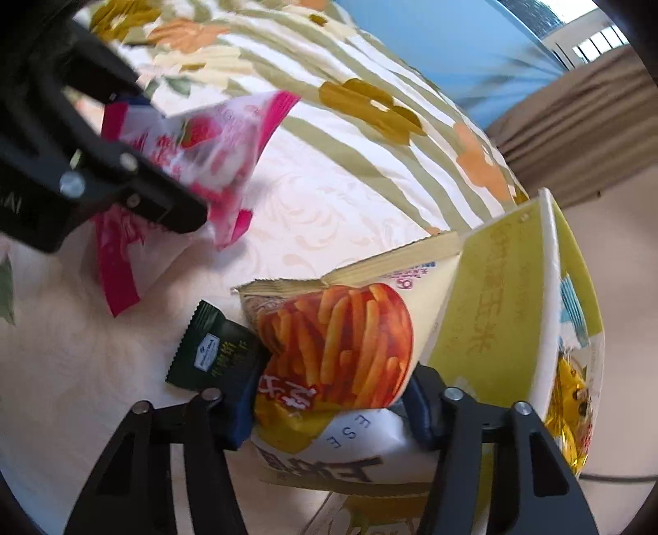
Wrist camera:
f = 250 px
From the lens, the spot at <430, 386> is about 80 millimetres away.
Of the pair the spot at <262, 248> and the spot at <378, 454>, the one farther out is the spot at <262, 248>.
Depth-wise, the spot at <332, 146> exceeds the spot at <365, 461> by 350 millimetres.
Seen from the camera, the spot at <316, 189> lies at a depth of 185 millimetres.
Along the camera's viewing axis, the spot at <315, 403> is 73 millimetres out.
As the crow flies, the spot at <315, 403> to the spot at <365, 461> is 27 millimetres.
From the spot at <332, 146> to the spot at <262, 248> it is 349 millimetres.
